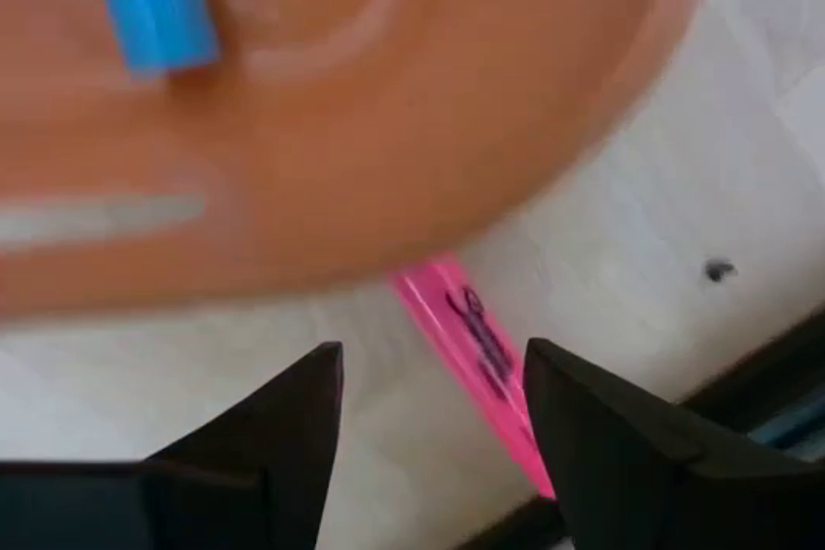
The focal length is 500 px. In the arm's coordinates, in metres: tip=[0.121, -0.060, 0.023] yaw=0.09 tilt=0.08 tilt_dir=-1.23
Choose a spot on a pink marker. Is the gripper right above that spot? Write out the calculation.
Pink marker: pixel (473, 346)
Where the gripper would land: (415, 282)
Offset right in the picture ≈ 0.018 m
Offset up in the picture ≈ -0.020 m
Picture right, in the arm's axes = (cos(yaw), sin(yaw)) = (cos(0.09), sin(0.09)) = (0.996, 0.090)
Picture up, in the arm's axes = (-sin(yaw), cos(yaw)) = (-0.090, 0.996)
Move = offset right × picture right + offset up × picture up = 0.018 × (0.996, 0.090) + (-0.020) × (-0.090, 0.996) = (0.020, -0.018) m
New position = tip + move = (0.121, -0.060) + (0.020, -0.018) = (0.141, -0.078) m
Distance to move = √(0.020² + (-0.018)²) = 0.027 m
Lined up (within 0.02 m)? 0.027 ≥ 0.02, so no
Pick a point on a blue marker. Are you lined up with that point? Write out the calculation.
Blue marker: pixel (166, 33)
Where the gripper would land: (415, 282)
Offset right in the picture ≈ -0.054 m
Offset up in the picture ≈ 0.064 m
Picture right, in the arm's axes = (cos(yaw), sin(yaw)) = (cos(0.09), sin(0.09)) = (0.996, 0.090)
Picture up, in the arm's axes = (-sin(yaw), cos(yaw)) = (-0.090, 0.996)
Move = offset right × picture right + offset up × picture up = -0.054 × (0.996, 0.090) + 0.064 × (-0.090, 0.996) = (-0.060, 0.059) m
New position = tip + move = (0.121, -0.060) + (-0.060, 0.059) = (0.061, -0.001) m
Distance to move = √((-0.060)² + 0.059²) = 0.084 m
Lined up (within 0.02 m)? 0.084 ≥ 0.02, so no
